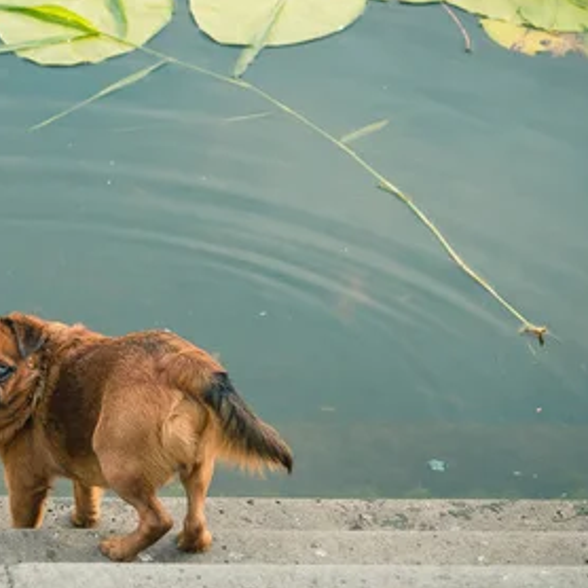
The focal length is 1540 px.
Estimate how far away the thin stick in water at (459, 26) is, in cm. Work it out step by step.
Edge pixels: (445, 3), (471, 52)
True size ≈ 28.0 cm
Apparent size = √((471 - 445)² + (52 - 3)²) = 55 px
Distance = focal length · true size / apparent size = 1540 · 28.0 / 55 = 784.0 cm
